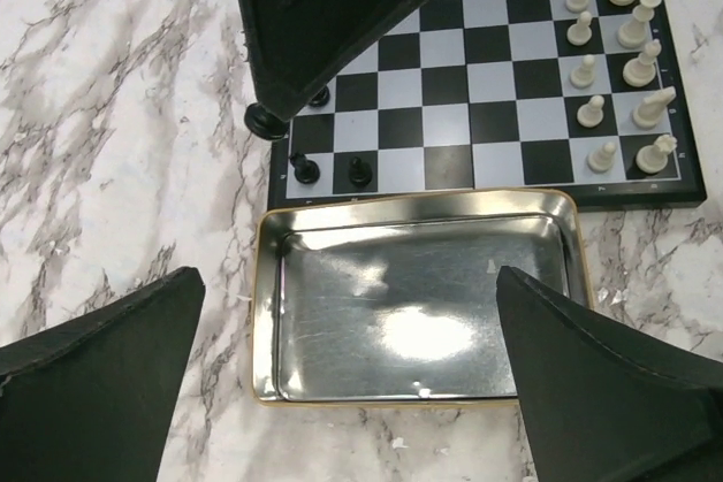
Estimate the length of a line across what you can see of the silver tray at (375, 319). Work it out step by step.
Physical size ~ 12.7 cm
Edge pixels: (419, 194), (422, 400)
Size in pixels = sqrt((422 - 419)**2 + (400 - 194)**2) = 206 px
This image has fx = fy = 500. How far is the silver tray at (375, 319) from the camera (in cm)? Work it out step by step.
Depth = focal length * physical size / size in pixels = 500 * 12.7 / 206 = 30.8 cm
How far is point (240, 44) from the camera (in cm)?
41.6
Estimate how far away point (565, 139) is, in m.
0.33
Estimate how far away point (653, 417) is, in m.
0.07
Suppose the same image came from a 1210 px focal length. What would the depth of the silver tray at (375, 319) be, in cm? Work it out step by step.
Depth = focal length * physical size / size in pixels = 1210 * 12.7 / 206 = 74.6 cm
